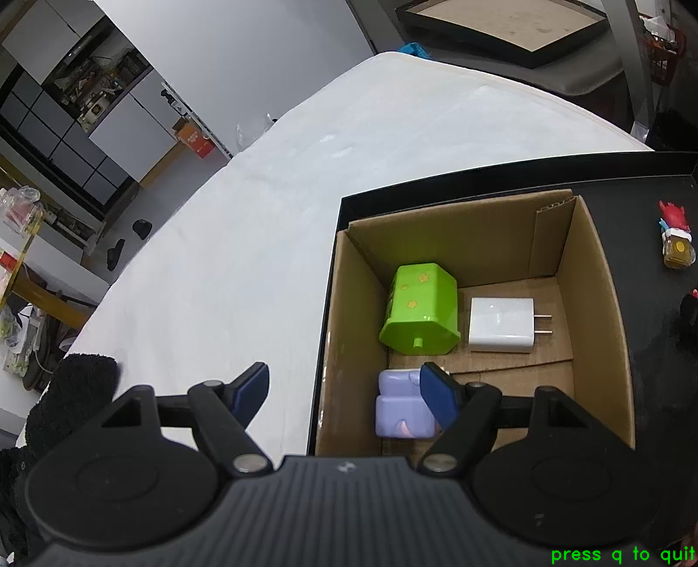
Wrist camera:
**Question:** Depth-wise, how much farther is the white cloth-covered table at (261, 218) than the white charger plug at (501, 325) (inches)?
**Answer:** 9.4in

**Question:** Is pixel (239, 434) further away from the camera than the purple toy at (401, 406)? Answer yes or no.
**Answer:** no

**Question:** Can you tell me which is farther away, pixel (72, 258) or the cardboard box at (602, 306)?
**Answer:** pixel (72, 258)

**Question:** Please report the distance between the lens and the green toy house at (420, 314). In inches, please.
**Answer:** 7.8in

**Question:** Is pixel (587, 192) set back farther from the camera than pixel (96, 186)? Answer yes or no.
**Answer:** no

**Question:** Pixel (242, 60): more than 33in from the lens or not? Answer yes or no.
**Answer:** yes

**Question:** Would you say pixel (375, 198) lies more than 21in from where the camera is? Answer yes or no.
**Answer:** no

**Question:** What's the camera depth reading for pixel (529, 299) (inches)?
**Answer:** 7.8in

